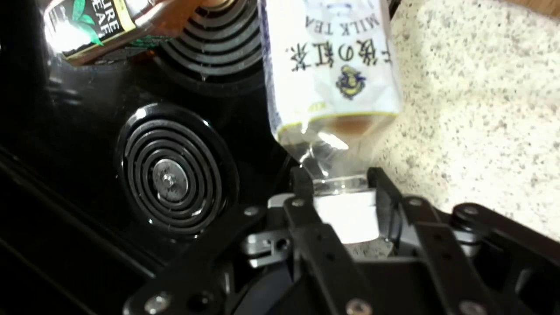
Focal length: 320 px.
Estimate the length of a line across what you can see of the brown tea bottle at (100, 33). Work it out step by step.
Actual span ≈ 13.4 cm
Endpoints: (45, 33), (179, 33)
Span in pixels = 179 − 45 = 134 px
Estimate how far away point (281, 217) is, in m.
0.12
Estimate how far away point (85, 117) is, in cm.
43.6
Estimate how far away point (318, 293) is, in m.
0.08
